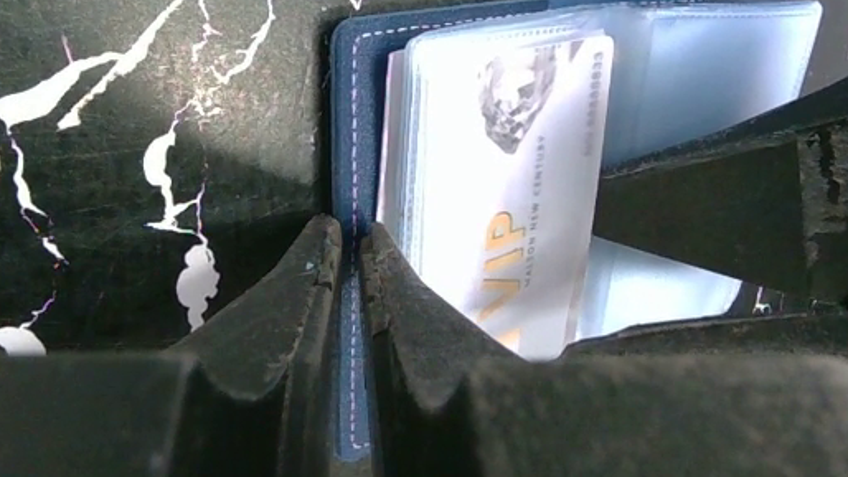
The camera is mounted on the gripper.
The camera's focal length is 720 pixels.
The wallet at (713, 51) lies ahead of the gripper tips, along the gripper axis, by 2.2 inches.
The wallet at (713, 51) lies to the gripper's right.
